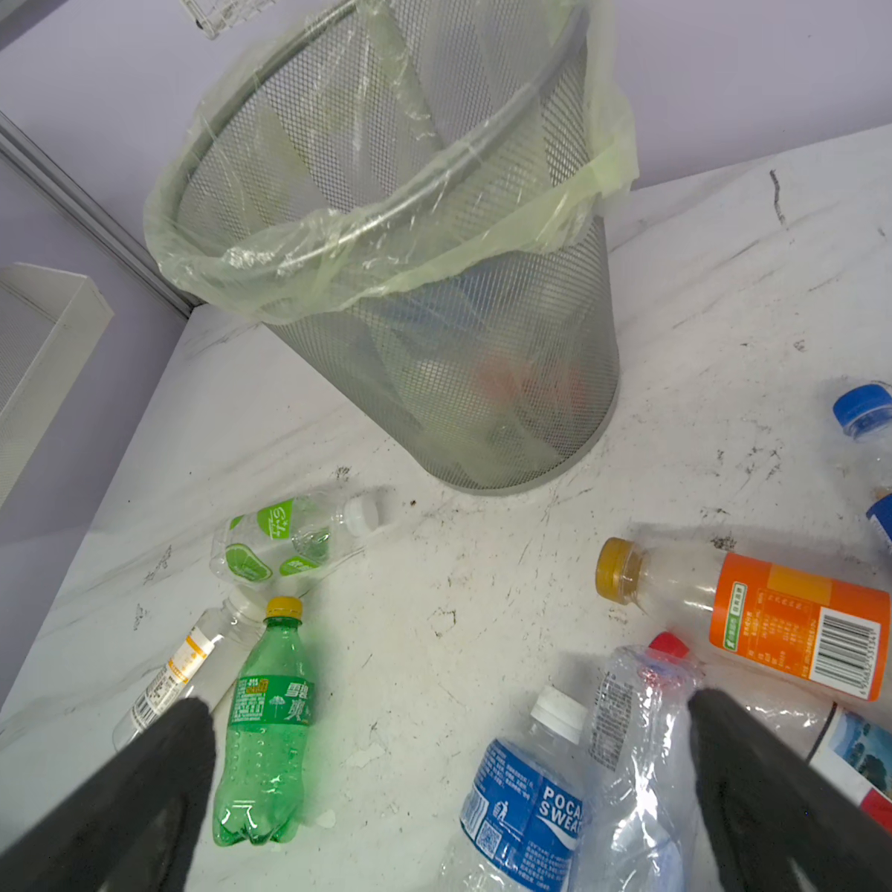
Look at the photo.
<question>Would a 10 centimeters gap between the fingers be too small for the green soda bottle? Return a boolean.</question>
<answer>False</answer>
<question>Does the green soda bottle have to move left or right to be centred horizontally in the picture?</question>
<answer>Right</answer>
